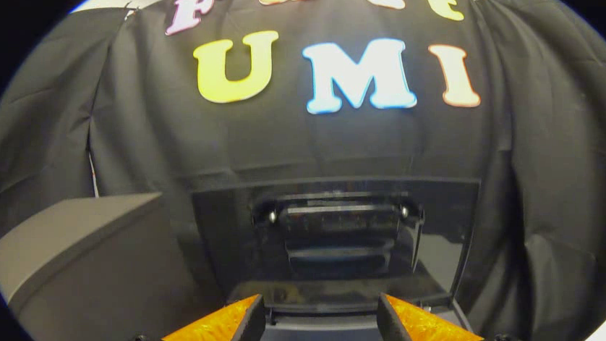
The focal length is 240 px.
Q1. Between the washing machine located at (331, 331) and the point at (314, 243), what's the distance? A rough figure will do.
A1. around 16 cm

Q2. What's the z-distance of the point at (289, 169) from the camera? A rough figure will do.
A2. around 78 cm

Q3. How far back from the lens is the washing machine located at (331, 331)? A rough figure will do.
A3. around 25 cm

